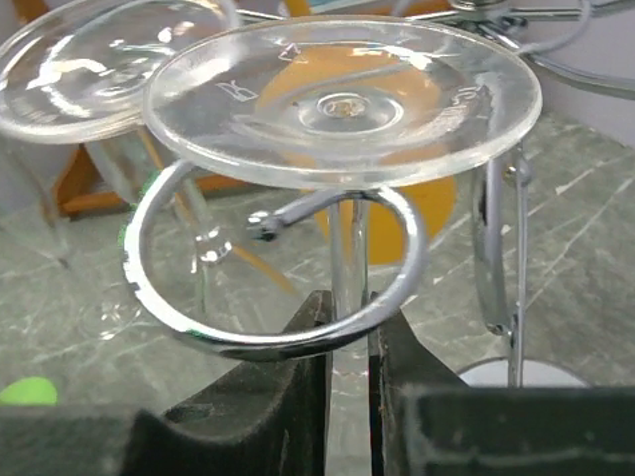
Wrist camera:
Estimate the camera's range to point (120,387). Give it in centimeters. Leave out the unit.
52.4
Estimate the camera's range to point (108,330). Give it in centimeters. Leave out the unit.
57.5
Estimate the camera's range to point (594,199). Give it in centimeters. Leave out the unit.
51.4
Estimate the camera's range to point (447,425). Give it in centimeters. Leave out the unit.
3.3
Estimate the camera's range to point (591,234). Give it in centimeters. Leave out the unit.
48.9
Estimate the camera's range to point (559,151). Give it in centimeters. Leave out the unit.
57.0
